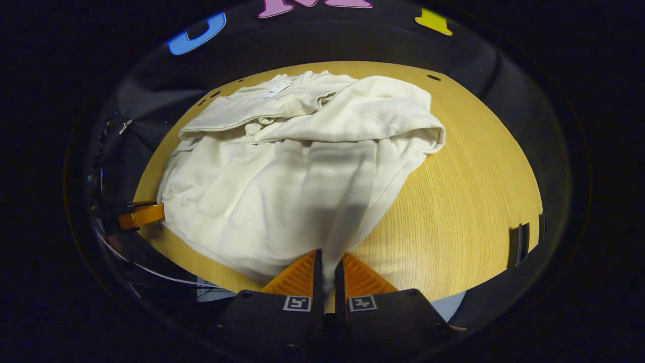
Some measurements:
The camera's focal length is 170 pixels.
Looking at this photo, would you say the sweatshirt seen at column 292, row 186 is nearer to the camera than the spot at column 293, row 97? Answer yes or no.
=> yes
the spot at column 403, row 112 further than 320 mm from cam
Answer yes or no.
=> no
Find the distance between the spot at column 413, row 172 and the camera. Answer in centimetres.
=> Roughly 17.6 cm.
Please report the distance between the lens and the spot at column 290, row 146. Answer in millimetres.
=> It's about 200 mm away.
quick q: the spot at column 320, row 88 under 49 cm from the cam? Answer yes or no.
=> yes
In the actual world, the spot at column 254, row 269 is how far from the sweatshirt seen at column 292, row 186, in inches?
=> That's roughly 4.3 in.
